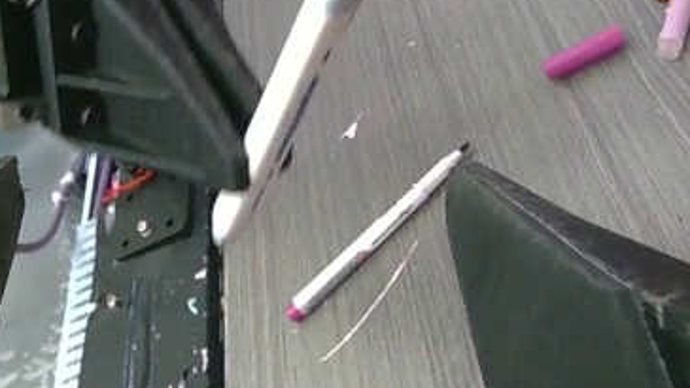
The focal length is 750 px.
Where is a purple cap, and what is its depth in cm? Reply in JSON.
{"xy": [586, 52], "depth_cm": 38.0}
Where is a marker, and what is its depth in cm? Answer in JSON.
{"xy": [312, 50], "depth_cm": 18.5}
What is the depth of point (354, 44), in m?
0.513
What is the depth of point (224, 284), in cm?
46.0
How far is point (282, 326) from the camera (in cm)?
40.9
